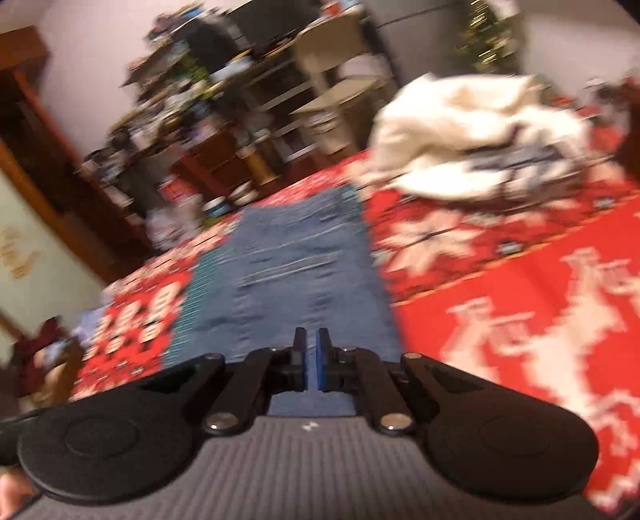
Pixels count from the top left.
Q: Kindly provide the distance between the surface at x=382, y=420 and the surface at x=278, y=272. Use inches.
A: 10.2
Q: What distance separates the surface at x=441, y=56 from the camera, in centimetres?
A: 120.4
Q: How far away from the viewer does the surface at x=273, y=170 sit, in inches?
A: 71.1
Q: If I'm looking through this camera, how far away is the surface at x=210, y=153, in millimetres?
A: 1778
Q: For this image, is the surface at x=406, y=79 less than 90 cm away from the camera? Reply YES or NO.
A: NO
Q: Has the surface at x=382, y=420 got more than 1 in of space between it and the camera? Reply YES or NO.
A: YES
